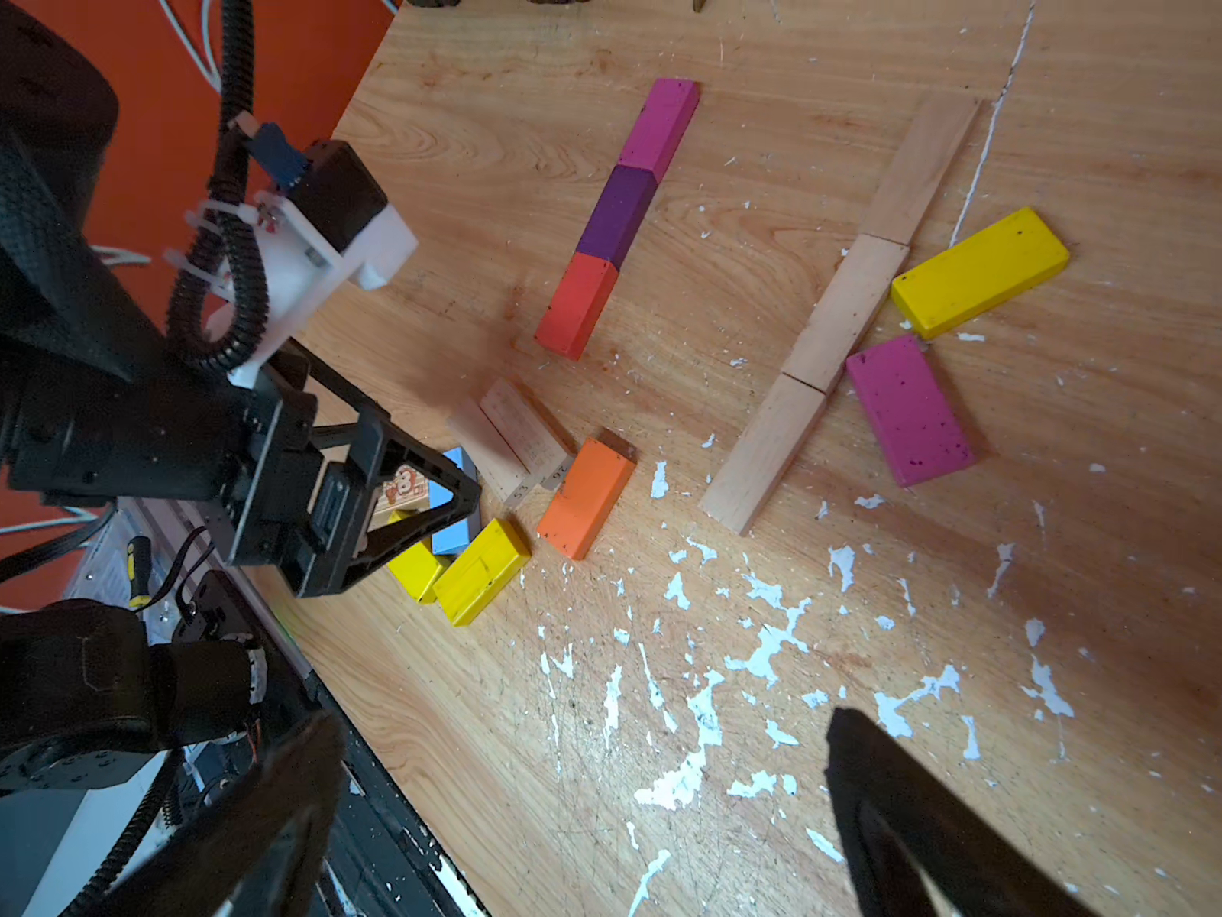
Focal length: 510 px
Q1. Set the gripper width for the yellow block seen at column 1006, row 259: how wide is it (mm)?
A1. 31

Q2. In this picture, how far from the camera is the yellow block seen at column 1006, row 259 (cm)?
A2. 22.7

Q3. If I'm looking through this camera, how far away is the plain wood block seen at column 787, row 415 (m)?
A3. 0.251

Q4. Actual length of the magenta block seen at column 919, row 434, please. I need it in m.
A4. 0.060

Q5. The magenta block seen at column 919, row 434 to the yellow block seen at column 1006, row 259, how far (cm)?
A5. 8.2

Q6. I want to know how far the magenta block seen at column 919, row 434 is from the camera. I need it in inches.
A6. 8.8

